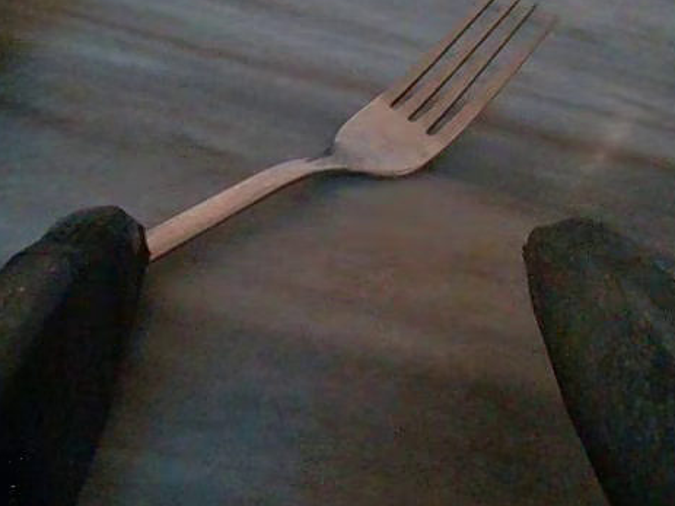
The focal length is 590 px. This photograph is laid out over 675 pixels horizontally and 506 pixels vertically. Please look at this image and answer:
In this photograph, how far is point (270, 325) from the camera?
10.3 centimetres

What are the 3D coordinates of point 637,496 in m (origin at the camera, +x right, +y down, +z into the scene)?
(0.034, 0.028, 0.070)

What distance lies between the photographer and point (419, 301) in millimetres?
110

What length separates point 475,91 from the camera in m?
0.152

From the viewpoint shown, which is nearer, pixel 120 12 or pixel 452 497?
pixel 452 497

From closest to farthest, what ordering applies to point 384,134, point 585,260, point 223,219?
point 585,260
point 223,219
point 384,134

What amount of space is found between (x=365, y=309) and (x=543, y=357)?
0.032 meters

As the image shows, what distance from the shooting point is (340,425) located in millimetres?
97

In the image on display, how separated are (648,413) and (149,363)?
70 millimetres

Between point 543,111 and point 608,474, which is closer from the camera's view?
point 608,474

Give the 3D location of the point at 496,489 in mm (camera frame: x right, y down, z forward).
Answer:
(24, 36, 93)

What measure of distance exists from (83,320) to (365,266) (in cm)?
5.4

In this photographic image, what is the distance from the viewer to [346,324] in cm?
10.6

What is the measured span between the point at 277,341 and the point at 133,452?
2.9 centimetres

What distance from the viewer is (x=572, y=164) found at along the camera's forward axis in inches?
5.56

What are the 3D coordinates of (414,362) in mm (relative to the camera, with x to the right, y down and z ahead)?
(13, 19, 105)

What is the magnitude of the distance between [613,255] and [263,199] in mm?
62

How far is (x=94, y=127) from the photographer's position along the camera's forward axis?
123mm

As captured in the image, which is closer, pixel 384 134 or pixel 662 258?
pixel 662 258

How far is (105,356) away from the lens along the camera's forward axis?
0.264 ft

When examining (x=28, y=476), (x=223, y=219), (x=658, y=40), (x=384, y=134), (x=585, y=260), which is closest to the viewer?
(x=28, y=476)

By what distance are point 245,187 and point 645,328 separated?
0.071m

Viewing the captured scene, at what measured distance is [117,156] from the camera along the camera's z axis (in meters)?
0.120
